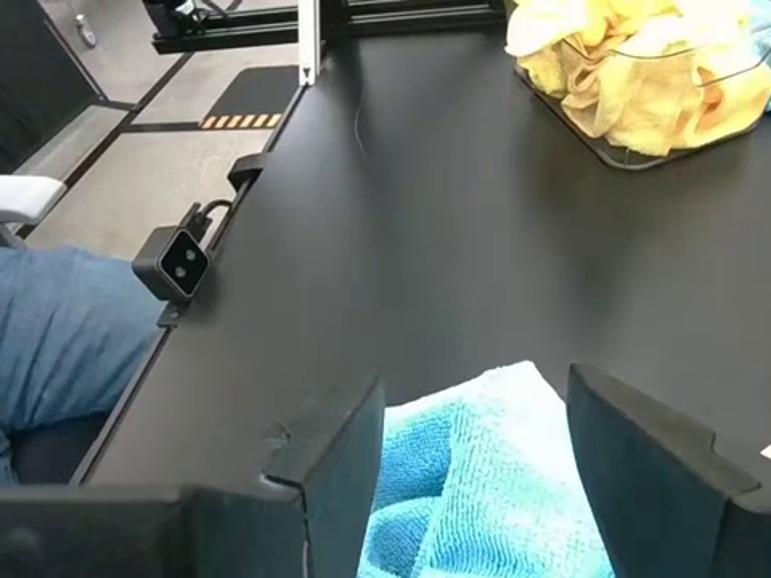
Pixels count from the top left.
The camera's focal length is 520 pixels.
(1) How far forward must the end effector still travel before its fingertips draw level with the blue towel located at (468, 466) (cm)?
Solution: 3.8 centimetres
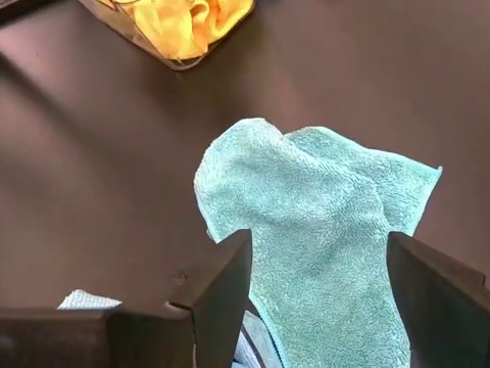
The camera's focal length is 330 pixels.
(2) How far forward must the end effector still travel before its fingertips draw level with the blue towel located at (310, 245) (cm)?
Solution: 15.3 centimetres
